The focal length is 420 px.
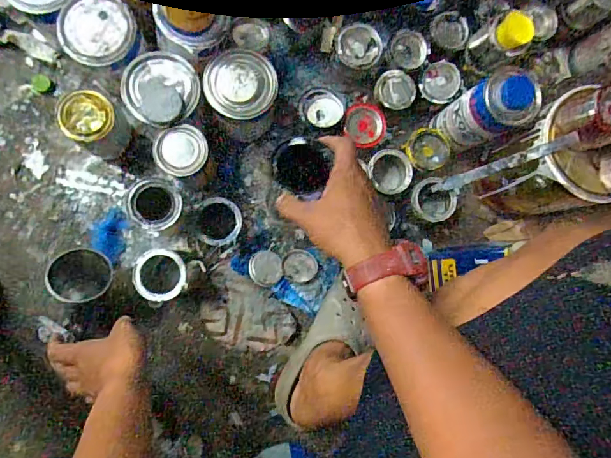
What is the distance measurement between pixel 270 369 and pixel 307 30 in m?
0.57

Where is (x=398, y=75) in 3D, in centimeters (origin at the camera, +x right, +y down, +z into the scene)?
(15.4, -25.5, 70.4)

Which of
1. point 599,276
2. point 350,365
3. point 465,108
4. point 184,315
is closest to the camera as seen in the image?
point 599,276

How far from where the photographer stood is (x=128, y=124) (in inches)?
28.13

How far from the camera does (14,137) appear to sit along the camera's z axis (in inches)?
27.87

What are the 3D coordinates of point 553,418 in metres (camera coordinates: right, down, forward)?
(0.178, 0.136, 0.304)

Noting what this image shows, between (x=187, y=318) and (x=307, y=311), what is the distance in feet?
0.66

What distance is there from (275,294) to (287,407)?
0.18 m

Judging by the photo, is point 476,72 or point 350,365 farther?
point 476,72

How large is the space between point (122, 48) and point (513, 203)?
673mm

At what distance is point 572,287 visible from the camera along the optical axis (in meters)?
0.32

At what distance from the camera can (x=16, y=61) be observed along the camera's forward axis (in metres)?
0.71

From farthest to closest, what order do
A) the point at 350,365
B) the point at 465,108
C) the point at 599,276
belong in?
the point at 465,108 → the point at 350,365 → the point at 599,276

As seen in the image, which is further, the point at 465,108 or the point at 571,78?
the point at 571,78

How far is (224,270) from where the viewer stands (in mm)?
722

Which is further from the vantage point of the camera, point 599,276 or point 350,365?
point 350,365

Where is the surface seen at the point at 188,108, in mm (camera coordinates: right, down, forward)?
(-167, -173, 606)

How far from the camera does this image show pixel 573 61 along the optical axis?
772 mm

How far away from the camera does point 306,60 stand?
72.5 cm

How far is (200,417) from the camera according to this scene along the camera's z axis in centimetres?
67.9

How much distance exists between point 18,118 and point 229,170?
0.36m

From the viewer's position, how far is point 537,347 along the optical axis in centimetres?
32.8

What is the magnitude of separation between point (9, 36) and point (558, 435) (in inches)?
35.46
